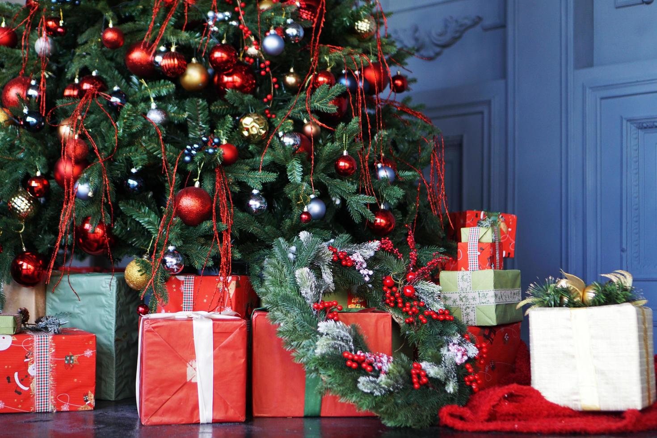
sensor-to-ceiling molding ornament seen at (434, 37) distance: 298 cm
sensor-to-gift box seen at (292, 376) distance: 190 cm
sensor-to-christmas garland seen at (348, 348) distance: 182 cm
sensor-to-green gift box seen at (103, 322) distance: 209 cm
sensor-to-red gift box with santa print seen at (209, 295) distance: 207 cm
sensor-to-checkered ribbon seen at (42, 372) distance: 194 cm
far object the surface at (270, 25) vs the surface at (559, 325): the surface at (270, 25)
